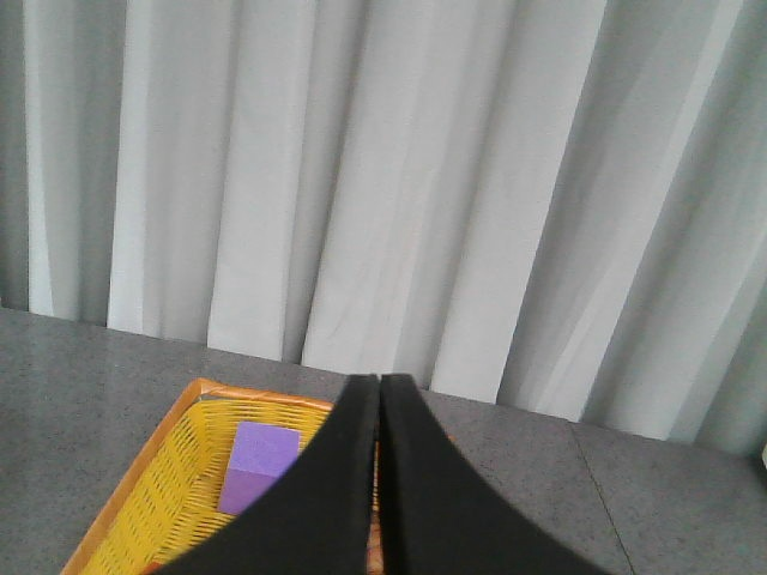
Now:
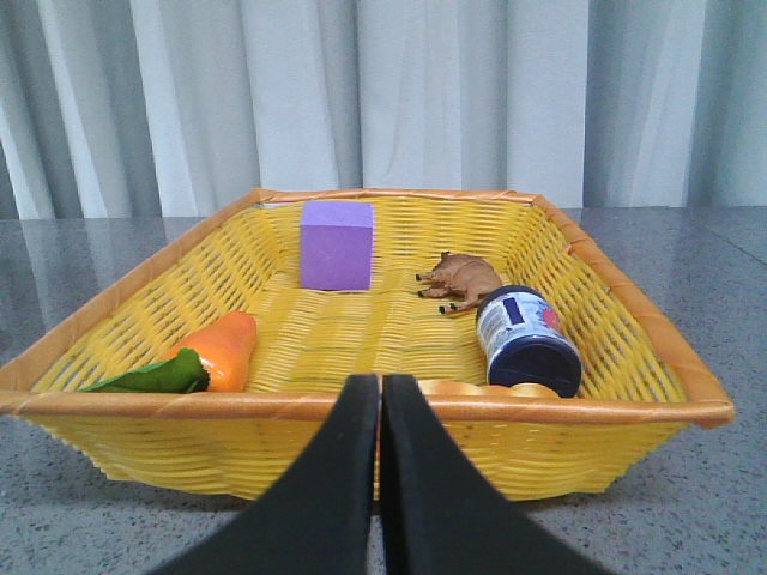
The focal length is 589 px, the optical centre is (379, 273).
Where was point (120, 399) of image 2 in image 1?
out of view
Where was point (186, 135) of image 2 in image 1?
[146, 265]
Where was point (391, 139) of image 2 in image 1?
[339, 312]
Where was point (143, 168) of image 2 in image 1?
[98, 275]
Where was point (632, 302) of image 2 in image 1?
out of view
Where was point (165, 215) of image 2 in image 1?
[110, 326]
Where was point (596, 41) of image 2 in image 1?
[536, 273]
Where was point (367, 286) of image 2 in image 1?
hidden
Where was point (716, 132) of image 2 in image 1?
[621, 365]
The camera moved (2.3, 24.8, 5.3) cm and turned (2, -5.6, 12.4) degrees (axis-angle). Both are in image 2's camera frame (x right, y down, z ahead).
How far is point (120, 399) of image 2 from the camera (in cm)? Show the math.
In image 1: out of view, so can't triangulate
Depth by eye ≈ 21.9 cm
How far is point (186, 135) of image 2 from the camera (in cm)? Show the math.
In image 1: (146, 265)
Lens distortion: small
Corrected for the turn = (146, 265) rotated by (-2, 5.6, -12.4) degrees = (215, 328)
Parallax in y = 328 − 135 = 193 px
Pixels from centre = 328 − 273 = 55 px
Depth = (focal length × move down − pixels from centre × move ahead) ÷ parallax = (589 × 24.8 − 55 × 5.3) ÷ 193 = (14607.2 − 291.5) ÷ 193 = 14315.7 ÷ 193 = 74.2 cm
